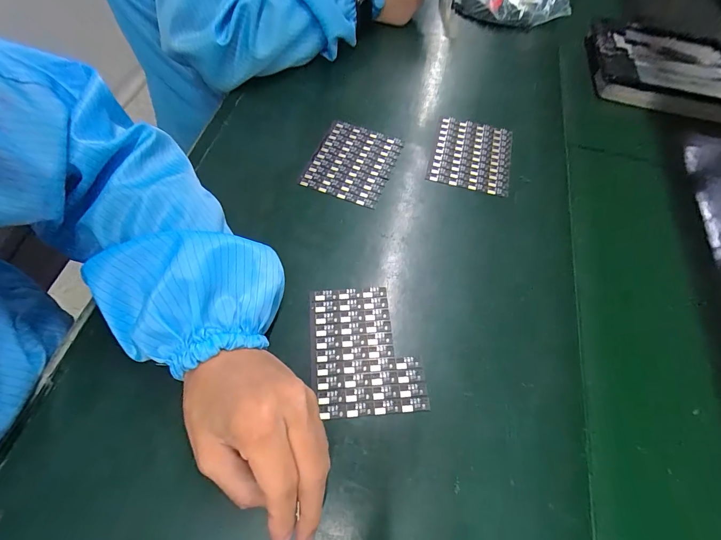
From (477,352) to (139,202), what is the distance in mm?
276

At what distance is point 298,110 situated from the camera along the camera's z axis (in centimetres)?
51.5

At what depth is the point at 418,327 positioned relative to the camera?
0.285 metres

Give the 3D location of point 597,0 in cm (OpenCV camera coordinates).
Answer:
(35.5, -40.4, 52.2)

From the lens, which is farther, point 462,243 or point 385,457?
point 462,243

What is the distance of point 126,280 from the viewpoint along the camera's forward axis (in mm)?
232

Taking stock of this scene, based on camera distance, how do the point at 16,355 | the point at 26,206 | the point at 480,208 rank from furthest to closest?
the point at 480,208 → the point at 16,355 → the point at 26,206

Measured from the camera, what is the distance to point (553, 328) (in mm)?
295

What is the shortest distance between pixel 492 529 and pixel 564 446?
7.9 centimetres

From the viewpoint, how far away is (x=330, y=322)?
0.920ft

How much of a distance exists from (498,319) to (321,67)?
387 millimetres

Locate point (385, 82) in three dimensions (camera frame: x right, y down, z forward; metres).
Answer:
(0.032, -0.235, 0.437)

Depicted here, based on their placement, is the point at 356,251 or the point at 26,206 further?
the point at 356,251

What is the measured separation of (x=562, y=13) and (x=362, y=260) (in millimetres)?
532

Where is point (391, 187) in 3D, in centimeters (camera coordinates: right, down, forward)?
(3.1, -8.3, 35.0)

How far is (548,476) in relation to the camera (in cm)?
23.7

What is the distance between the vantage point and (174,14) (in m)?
0.363

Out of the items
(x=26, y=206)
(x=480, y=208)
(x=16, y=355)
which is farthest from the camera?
(x=480, y=208)

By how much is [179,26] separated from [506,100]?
0.409 m

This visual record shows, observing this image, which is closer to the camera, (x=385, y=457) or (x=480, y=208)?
(x=385, y=457)

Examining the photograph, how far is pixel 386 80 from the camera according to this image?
1.443 feet

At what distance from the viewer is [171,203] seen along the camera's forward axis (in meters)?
0.256

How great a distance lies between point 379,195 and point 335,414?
205 mm
